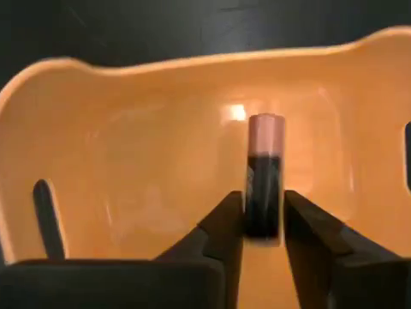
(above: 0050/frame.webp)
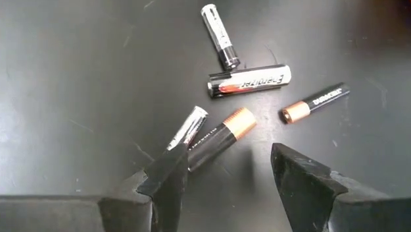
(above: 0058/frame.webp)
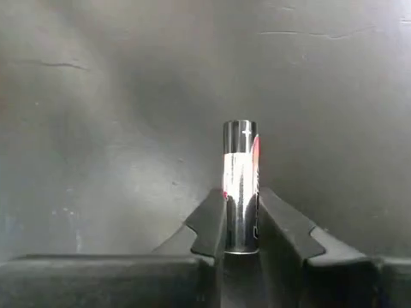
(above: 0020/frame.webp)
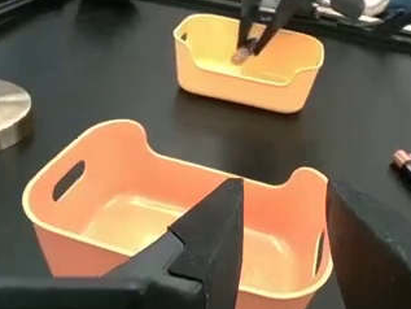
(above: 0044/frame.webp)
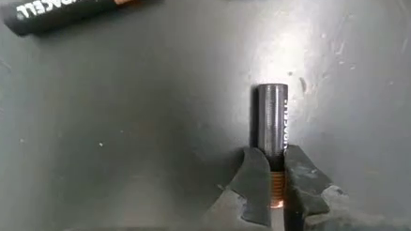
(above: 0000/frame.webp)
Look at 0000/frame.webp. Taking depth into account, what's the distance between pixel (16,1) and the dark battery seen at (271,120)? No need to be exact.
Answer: The real-world distance between pixel (16,1) and the dark battery seen at (271,120) is approximately 85 mm.
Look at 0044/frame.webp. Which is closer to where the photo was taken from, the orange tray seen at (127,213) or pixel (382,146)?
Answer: Looking at the orange tray seen at (127,213) and pixel (382,146), what sits nearer the lens is the orange tray seen at (127,213).
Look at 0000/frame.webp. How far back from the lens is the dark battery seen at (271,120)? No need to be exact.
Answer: Seen from the camera, the dark battery seen at (271,120) lies at a depth of 102 mm.
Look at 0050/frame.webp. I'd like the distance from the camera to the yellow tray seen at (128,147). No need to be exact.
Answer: The yellow tray seen at (128,147) lies at roughly 134 mm from the camera.
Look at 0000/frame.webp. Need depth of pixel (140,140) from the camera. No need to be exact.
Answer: The distance between the lens and pixel (140,140) is 106 mm.
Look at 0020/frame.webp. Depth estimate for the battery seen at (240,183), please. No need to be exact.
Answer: Seen from the camera, the battery seen at (240,183) lies at a depth of 98 mm.
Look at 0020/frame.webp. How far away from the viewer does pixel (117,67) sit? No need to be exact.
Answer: The distance between the lens and pixel (117,67) is 121 mm.
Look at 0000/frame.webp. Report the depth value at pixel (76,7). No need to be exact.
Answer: Pixel (76,7) appears at a camera distance of 93 mm.
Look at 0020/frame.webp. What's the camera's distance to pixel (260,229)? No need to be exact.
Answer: The camera is separated from pixel (260,229) by 91 mm.
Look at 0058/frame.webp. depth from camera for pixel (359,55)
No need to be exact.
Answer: Relative to the camera, pixel (359,55) sits at a depth of 147 mm.
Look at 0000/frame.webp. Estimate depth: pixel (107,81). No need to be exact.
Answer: From the lens, pixel (107,81) is about 104 mm away.
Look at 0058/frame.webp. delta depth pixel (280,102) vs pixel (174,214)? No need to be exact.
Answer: The front-to-back separation from pixel (174,214) back to pixel (280,102) is 58 mm.
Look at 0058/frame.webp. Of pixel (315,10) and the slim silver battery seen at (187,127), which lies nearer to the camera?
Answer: Of pixel (315,10) and the slim silver battery seen at (187,127), the lower depth value goes to the slim silver battery seen at (187,127).
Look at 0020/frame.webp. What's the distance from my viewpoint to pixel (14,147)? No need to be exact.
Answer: Pixel (14,147) is at a depth of 121 mm.
